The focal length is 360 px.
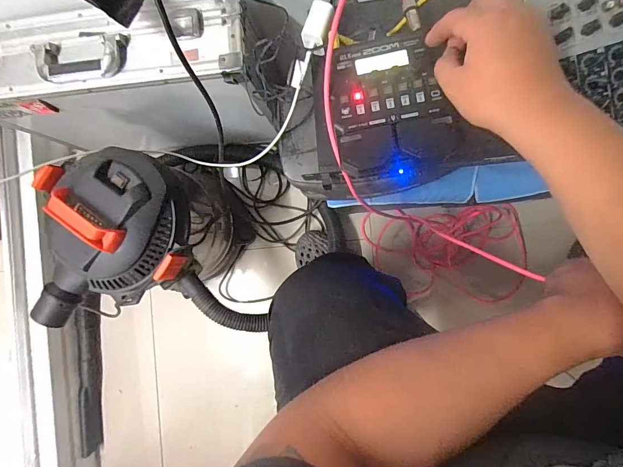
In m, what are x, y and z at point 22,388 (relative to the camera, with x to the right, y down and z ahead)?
(-0.689, 0.371, 0.859)

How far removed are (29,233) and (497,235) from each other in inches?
45.03

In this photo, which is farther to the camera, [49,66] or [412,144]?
[49,66]

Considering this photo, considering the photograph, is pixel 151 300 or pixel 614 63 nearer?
pixel 614 63

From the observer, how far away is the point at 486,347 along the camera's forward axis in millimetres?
298

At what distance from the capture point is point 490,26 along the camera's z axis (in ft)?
0.96

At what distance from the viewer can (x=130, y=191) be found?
592 mm

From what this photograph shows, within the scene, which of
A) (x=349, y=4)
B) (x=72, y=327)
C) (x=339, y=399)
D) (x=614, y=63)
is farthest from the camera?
(x=72, y=327)

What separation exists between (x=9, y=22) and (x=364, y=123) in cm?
66.1

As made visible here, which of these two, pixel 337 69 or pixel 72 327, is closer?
pixel 337 69

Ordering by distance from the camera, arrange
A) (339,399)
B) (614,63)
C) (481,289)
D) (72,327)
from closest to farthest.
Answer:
(339,399) < (614,63) < (481,289) < (72,327)

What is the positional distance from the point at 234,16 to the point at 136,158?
279 mm

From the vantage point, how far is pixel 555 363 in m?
0.30

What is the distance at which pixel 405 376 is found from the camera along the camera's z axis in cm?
29.0

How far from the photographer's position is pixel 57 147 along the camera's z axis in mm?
1001

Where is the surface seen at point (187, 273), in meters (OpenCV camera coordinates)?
(-0.234, 0.076, 0.681)

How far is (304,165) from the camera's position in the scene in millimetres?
518

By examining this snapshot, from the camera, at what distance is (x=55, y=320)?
0.65 meters

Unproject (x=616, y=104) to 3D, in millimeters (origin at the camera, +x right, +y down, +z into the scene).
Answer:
(325, -137, 379)

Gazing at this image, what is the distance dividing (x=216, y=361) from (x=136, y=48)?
2.668ft

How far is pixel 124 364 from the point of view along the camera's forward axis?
0.96 metres

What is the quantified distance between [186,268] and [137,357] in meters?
0.47

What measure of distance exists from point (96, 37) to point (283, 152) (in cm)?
36.2
